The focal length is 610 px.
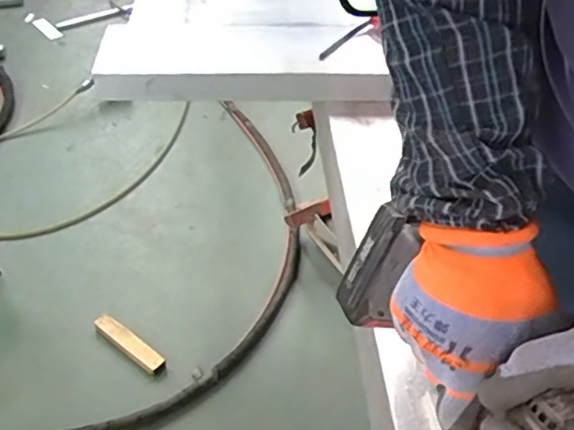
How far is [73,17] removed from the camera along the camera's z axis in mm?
2145

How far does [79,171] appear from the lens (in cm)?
159.1

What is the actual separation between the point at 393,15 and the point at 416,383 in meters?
0.381

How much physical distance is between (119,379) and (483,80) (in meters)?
0.994

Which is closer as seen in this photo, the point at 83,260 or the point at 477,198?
the point at 477,198

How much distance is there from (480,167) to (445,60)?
6.6cm

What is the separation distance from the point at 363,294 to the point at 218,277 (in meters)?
0.909

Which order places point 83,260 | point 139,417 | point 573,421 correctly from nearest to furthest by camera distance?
point 573,421, point 139,417, point 83,260

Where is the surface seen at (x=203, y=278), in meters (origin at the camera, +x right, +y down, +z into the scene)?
(-0.193, 0.146, 1.381)

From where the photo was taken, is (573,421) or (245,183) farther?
(245,183)

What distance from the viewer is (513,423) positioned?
363mm

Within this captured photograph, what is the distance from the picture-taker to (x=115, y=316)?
127.1cm

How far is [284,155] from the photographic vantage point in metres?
1.683

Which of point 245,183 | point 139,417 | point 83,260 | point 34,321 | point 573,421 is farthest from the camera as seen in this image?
point 245,183

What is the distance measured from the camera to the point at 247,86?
960 mm

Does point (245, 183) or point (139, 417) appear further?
point (245, 183)

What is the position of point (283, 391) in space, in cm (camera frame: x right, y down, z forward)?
(-0.9, 34.7, 119.1)

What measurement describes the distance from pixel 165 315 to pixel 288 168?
1.845ft

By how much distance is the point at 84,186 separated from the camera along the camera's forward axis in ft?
5.075

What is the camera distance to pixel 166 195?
1.561 metres

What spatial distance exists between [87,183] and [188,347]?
23.24 inches

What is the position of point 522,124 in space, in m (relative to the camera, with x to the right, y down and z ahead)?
(0.137, -0.053, 0.368)

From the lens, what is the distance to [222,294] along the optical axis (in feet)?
4.387
